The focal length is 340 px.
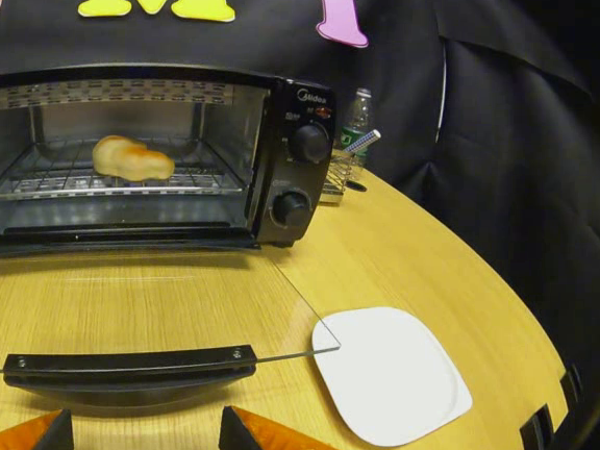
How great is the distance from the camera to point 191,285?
0.24 metres

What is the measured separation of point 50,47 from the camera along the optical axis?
1.385 ft

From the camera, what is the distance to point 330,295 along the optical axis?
0.921 ft

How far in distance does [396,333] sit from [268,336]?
4.14 inches

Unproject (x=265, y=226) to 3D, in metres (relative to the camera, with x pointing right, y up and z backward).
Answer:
(-0.030, -0.002, -0.283)

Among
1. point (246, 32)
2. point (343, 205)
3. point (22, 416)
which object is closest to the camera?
point (22, 416)

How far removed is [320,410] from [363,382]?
3.6cm

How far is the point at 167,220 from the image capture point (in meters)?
0.28

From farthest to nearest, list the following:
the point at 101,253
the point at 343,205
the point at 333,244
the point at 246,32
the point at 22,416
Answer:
the point at 246,32
the point at 343,205
the point at 333,244
the point at 101,253
the point at 22,416

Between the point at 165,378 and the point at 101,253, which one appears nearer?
the point at 165,378

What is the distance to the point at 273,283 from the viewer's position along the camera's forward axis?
275 mm

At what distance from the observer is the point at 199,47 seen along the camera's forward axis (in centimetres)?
57.8

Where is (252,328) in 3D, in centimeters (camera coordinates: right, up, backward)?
(-3.1, -8.2, -22.2)

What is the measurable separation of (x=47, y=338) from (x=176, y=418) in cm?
10.7

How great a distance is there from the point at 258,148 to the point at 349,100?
2.130 ft

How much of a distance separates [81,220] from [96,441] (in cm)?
20.9

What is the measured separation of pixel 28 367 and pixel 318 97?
0.905 ft

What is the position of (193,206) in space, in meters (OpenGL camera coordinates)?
(-0.096, 0.020, -0.293)

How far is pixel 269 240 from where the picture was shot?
0.29 metres

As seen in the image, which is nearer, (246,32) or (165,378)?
(165,378)

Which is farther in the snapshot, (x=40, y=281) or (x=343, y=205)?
(x=343, y=205)

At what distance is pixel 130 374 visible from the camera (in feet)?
0.40

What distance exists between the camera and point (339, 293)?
0.943ft
